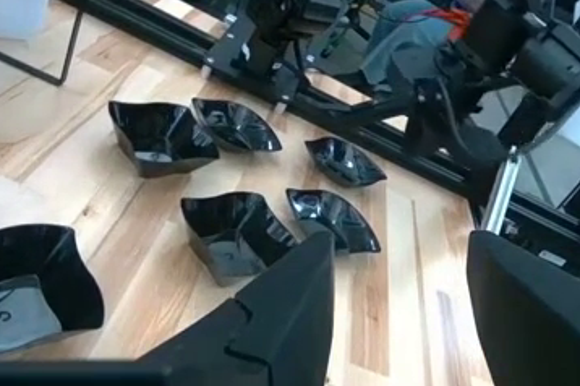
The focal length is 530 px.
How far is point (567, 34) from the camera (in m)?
0.462
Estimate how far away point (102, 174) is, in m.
0.462
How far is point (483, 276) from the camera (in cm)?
9.6
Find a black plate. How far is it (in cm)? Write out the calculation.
Pixel: (5, 286)
Opposite edges: (0, 229), (12, 349)
Span in pixels = sqrt((12 - 0)^2 + (349 - 229)^2) = 121 px
Real span: about 7.5 cm
Depth = focal length * real span / span in pixels = 530 * 7.5 / 121 = 32.9 cm
